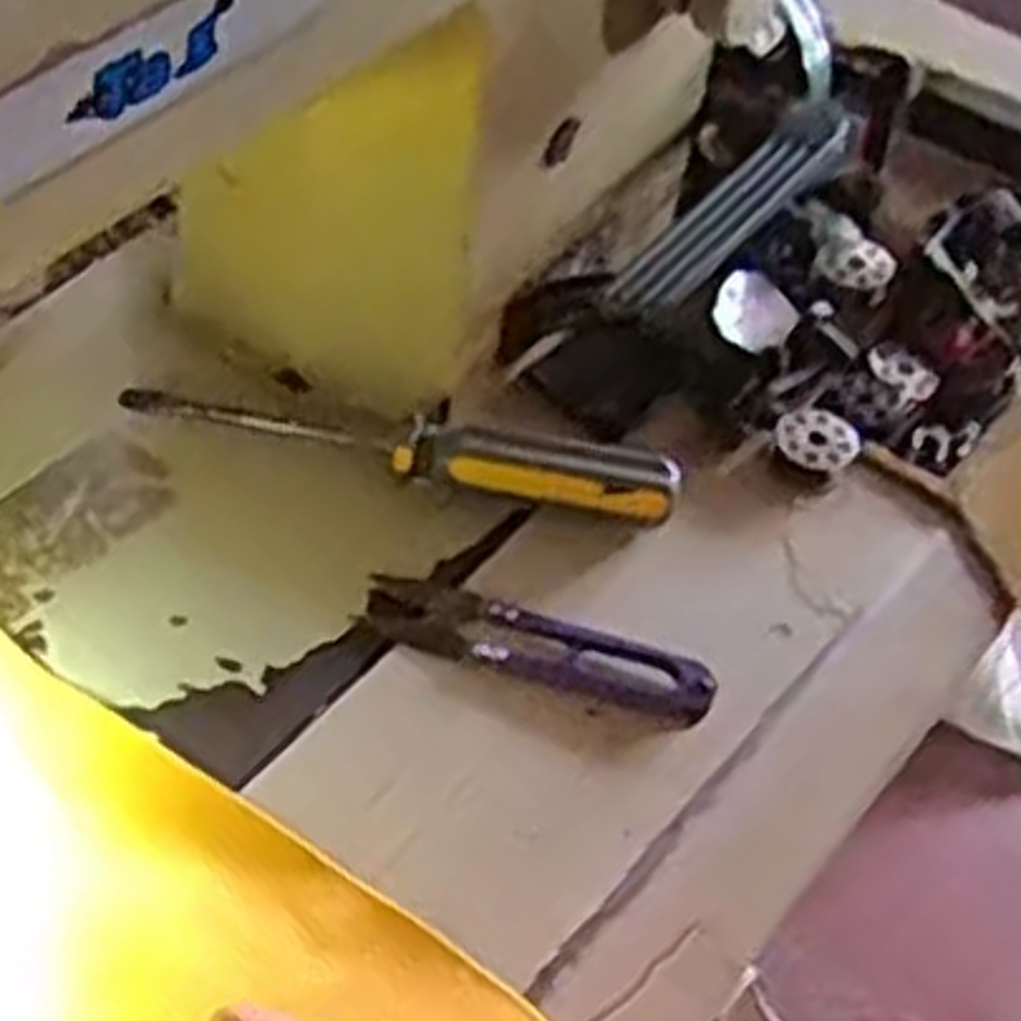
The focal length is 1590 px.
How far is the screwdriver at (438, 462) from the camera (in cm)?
48.2
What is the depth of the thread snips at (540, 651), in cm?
45.1
